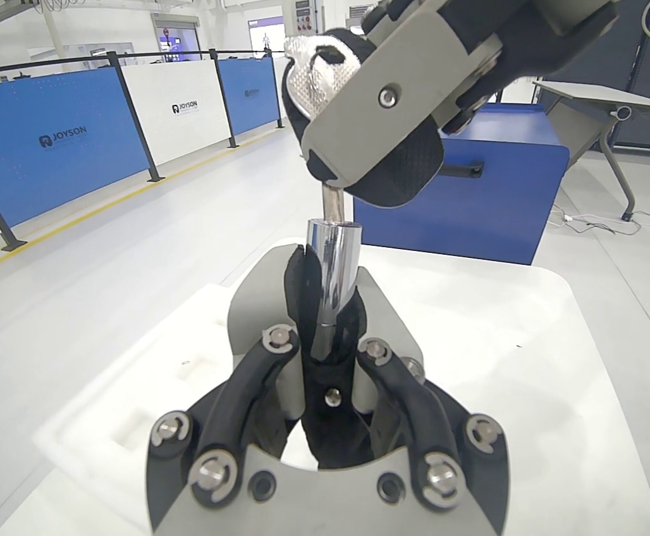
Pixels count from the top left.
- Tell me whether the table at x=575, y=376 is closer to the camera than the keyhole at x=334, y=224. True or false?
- false
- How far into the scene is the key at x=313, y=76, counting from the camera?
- 9.1 centimeters
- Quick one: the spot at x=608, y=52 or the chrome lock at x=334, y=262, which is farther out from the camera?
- the spot at x=608, y=52
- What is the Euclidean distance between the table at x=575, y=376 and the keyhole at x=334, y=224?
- 44.2 centimeters
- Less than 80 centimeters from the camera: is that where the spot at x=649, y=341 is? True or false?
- false
